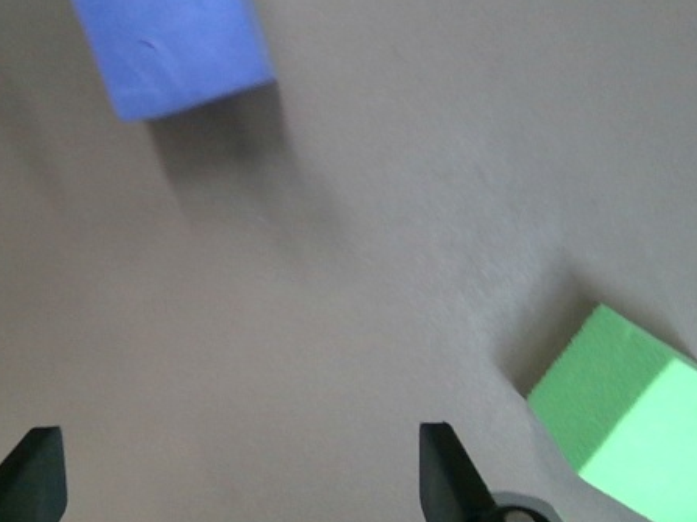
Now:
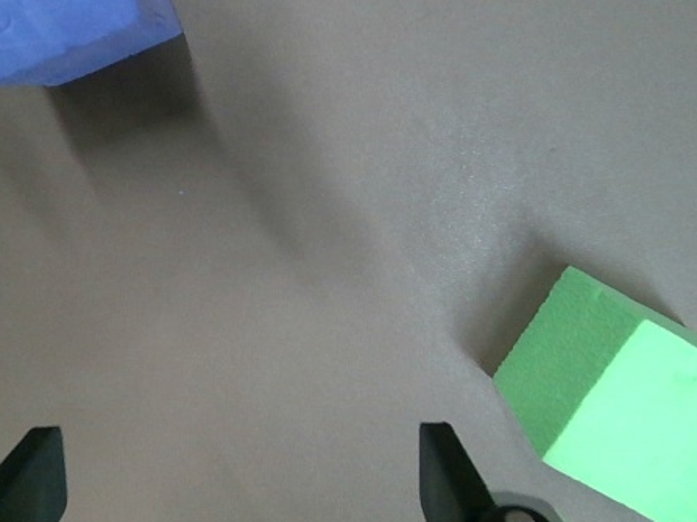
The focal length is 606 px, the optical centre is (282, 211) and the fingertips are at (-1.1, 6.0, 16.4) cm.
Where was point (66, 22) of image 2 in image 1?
[196, 74]
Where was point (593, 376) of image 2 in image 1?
[626, 404]
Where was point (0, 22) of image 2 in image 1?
[139, 70]
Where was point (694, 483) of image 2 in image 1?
out of view
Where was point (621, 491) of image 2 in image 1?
[644, 506]
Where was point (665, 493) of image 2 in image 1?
[681, 508]
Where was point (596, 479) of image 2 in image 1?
[624, 494]
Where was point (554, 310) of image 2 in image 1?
[587, 343]
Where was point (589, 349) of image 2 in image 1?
[622, 381]
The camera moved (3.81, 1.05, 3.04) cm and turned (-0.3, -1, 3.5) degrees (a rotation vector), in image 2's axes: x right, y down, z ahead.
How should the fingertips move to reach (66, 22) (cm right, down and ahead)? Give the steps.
Match in image 1: (196, 74)
Lens distortion: small
With the camera's turn undone = (196, 74) rotated by (0.3, 1, -3.5) degrees = (198, 76)
Disparity in x = 198 − 66 = 132 px
Pixels from centre = 198 − 282 = -84 px
Depth = (focal length × move right − pixels from centre × move ahead) / disparity = (606 × 3.81 − (-84) × 3.04) / 132 = (2308.86 − (-255.36)) / 132 = 2564.22 / 132 = 19.4 cm
Right of the camera = (x − centre x) × depth / focal length = (66 − 282) × 19.4 / 606 = -6.9 cm
Down from the camera = (y − centre y) × depth / focal length = (22 − 211) × 19.4 / 606 = -6.1 cm
Offset = (right, down, depth) − fingertips = (-6.9, -6.1, 19.4) − (-1.1, 6.0, 16.4) = (-5.8, -12.1, 3.0) cm
If I closed now, would that point be between the fingertips? no
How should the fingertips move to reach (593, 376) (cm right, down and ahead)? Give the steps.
Match in image 1: (626, 404)
Lens distortion: small
With the camera's turn undone = (626, 404) rotated by (0.3, 1, -3.5) degrees = (651, 381)
Disparity in x = 651 − 593 = 58 px
Pixels from centre = 651 − 282 = 369 px
Depth = (focal length × move right − pixels from centre × move ahead) / disparity = (606 × 3.81 − 369 × 3.04) / 58 = (2308.86 − 1121.76) / 58 = 1187.1 / 58 = 20.5 cm
Right of the camera = (x − centre x) × depth / focal length = (593 − 282) × 20.5 / 606 = 10.5 cm
Down from the camera = (y − centre y) × depth / focal length = (376 − 211) × 20.5 / 606 = 5.6 cm
Offset = (right, down, depth) − fingertips = (10.5, 5.6, 20.5) − (-1.1, 6.0, 16.4) = (11.6, -0.4, 4.1) cm
If I closed now, would that point be between the fingertips? no
